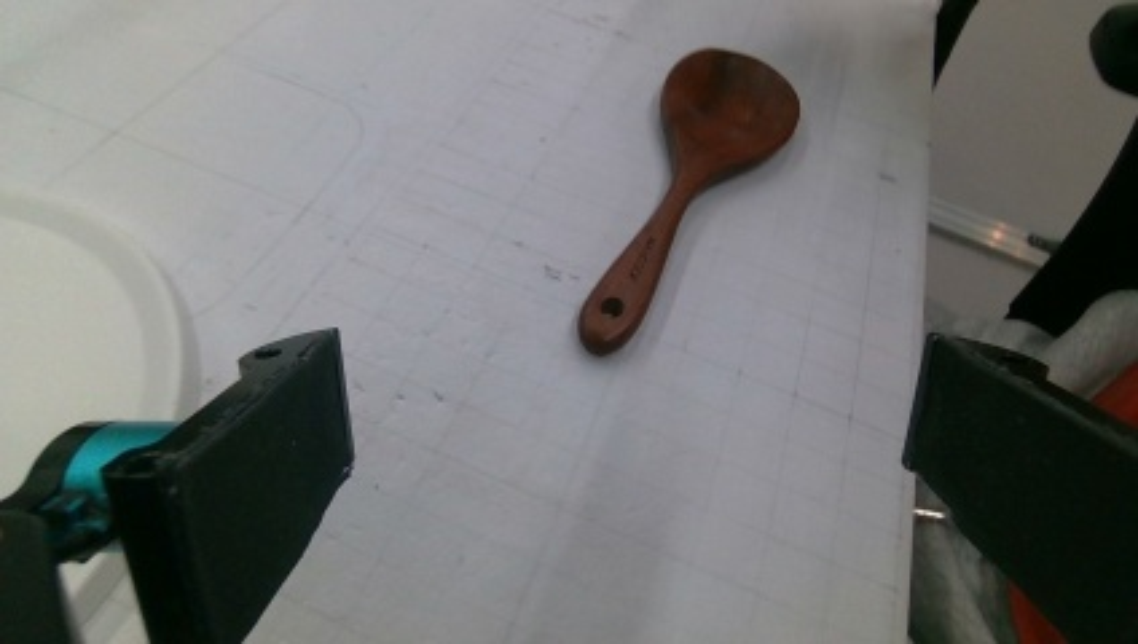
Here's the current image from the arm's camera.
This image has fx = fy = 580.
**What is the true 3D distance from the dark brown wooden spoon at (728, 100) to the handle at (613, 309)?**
15.0 centimeters.

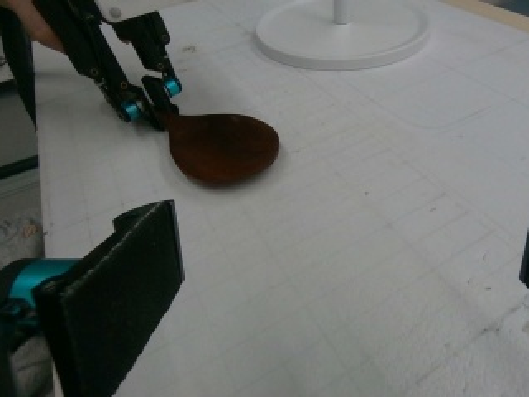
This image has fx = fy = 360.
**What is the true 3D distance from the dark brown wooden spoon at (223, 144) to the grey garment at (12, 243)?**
23.6 centimeters.

